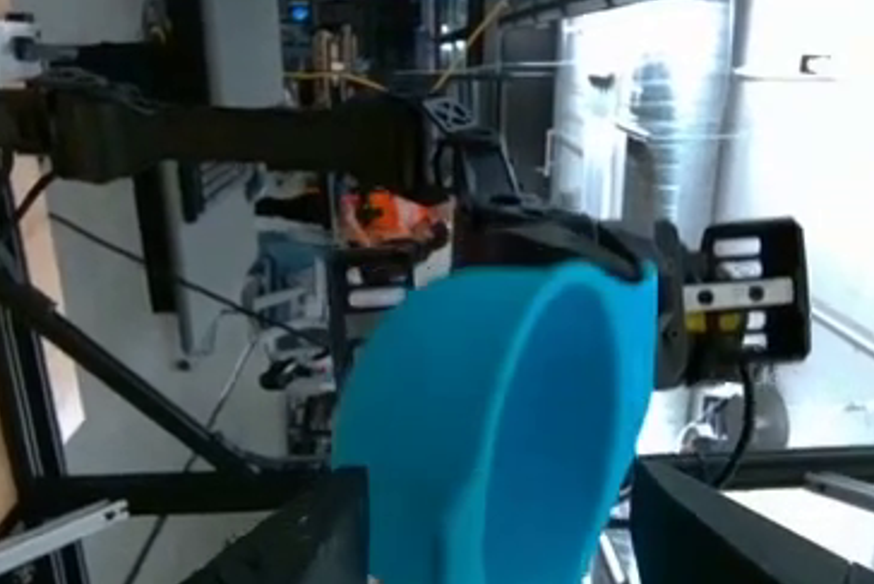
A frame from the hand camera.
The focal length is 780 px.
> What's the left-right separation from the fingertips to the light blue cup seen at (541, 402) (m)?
0.012 m right
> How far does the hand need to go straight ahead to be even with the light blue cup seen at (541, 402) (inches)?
2.1 in
